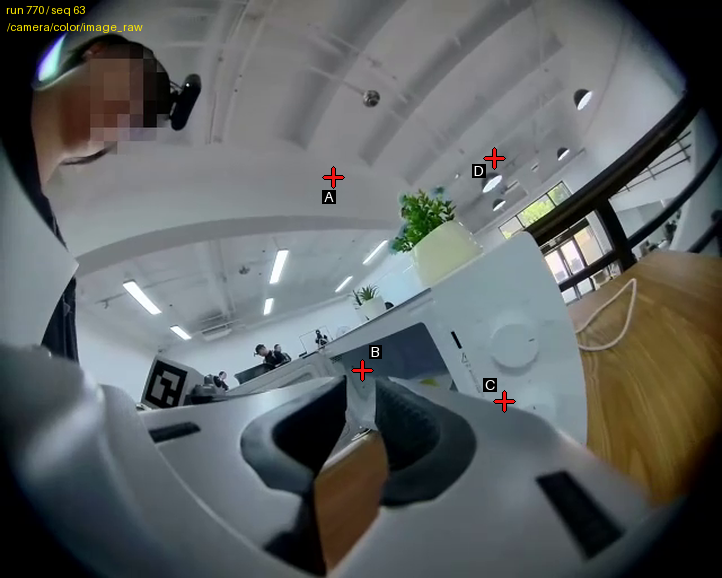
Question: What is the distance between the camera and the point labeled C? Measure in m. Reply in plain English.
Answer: Estimated at 0.12 metres.

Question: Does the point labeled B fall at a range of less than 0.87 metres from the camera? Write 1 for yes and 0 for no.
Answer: 1

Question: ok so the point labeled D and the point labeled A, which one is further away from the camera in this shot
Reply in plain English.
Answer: Looks like the point labeled D.

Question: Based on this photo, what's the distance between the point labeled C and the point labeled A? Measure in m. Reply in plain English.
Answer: About 2.55 metres, straight-line.

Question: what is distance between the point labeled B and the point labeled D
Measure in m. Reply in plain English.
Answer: Roughly 5.63 metres in a straight line.

